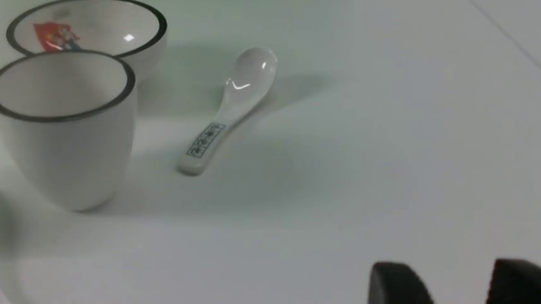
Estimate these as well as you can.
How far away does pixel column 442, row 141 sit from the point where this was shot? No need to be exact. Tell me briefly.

41cm.

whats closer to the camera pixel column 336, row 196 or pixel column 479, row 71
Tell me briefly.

Pixel column 336, row 196 is closest.

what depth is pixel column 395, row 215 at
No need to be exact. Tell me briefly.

I'd say 35cm.

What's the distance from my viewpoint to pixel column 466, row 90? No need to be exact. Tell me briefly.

Approximately 47cm.

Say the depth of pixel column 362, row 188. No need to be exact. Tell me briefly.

37cm, roughly.

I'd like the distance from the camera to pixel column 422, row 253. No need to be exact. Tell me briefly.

The depth is 32cm.

